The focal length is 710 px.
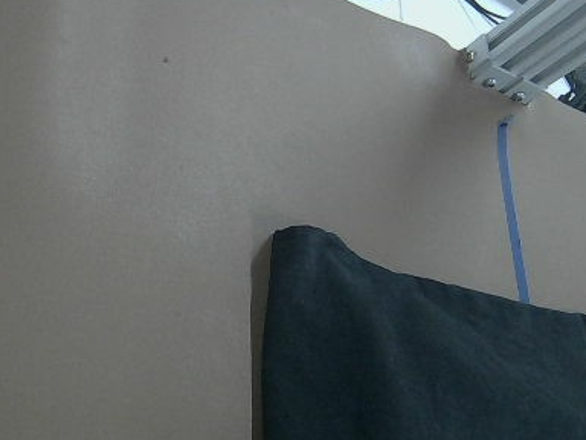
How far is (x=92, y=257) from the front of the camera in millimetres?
337

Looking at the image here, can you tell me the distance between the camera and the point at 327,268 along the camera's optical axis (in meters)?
0.398

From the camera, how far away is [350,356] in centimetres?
38.6

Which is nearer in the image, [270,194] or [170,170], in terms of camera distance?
[170,170]

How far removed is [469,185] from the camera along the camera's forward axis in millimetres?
517

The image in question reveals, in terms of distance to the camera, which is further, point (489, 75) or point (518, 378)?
point (489, 75)

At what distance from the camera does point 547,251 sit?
0.538 m

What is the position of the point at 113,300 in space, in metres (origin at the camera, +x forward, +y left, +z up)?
(0.334, 0.085, -0.038)

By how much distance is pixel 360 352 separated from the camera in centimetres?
39.0

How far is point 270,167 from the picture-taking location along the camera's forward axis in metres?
0.423

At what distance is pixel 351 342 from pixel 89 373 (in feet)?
0.474

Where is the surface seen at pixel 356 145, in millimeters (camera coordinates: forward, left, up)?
(470, -41, 49)

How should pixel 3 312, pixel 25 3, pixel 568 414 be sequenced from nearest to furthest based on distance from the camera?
pixel 3 312 < pixel 25 3 < pixel 568 414

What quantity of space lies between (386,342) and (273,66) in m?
0.189

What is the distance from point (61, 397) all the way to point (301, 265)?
0.480 feet

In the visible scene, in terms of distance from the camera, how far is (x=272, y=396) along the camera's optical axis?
14.08 inches

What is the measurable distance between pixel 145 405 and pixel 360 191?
202mm

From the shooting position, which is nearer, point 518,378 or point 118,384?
point 118,384

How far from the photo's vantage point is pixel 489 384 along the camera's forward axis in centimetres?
43.8

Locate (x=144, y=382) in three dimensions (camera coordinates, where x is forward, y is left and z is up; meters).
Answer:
(0.327, 0.069, -0.076)

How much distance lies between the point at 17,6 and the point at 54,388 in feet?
0.665

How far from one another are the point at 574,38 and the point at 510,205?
0.419 feet

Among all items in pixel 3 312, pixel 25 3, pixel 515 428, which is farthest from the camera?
pixel 515 428
